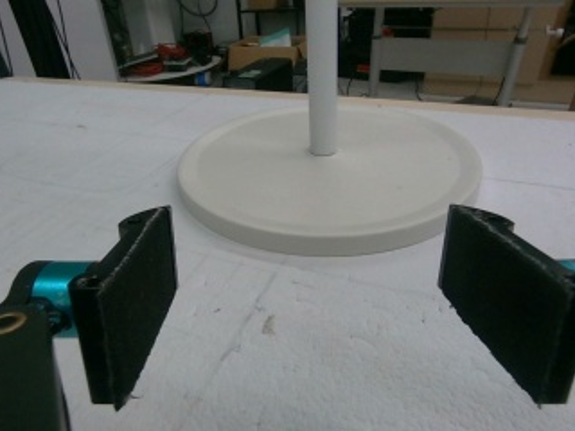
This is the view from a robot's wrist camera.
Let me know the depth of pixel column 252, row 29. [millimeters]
2990 millimeters
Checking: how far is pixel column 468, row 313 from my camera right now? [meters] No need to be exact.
0.10 meters
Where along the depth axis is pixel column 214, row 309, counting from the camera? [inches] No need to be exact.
7 inches
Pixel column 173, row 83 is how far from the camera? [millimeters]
2640 millimeters
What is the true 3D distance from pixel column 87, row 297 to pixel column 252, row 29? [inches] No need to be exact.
129 inches
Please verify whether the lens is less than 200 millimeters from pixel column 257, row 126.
no
